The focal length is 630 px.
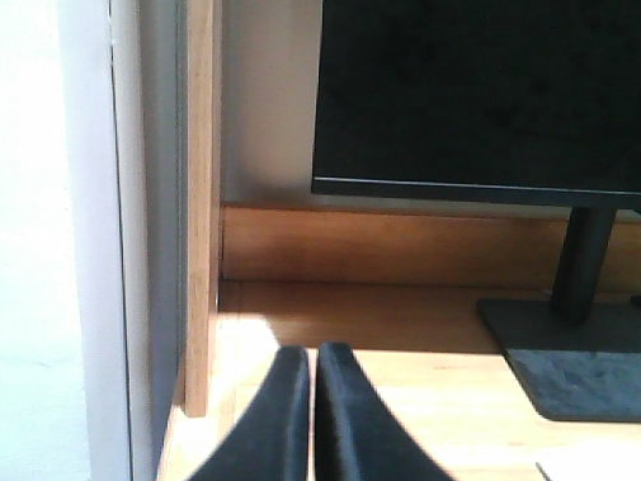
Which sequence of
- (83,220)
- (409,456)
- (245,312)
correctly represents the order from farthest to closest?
(245,312) > (83,220) > (409,456)

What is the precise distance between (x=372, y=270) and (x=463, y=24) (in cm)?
29.7

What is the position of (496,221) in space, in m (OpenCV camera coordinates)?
(0.181, -0.019, 0.645)

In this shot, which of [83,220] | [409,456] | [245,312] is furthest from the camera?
[245,312]

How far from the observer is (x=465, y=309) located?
62.3 cm

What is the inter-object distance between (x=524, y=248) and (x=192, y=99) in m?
0.429

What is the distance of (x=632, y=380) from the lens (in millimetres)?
517

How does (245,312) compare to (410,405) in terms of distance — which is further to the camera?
(245,312)

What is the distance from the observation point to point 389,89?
44.6 cm

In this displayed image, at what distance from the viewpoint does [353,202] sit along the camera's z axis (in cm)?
64.8

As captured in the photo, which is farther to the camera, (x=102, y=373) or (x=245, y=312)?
(x=245, y=312)

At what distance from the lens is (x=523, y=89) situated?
17.58 inches

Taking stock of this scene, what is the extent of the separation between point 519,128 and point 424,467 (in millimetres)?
414

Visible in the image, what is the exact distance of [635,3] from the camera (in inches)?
16.77

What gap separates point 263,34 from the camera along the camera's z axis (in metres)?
0.593

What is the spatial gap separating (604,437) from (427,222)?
26.0 cm

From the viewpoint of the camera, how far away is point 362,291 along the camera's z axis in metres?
0.647

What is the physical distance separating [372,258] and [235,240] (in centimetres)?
14.4

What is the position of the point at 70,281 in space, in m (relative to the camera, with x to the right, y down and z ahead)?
(-0.167, 0.027, 0.417)

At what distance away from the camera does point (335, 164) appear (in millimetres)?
456

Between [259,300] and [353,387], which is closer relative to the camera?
[353,387]

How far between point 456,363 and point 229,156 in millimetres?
301

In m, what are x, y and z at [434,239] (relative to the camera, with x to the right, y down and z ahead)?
(0.118, -0.001, 0.650)
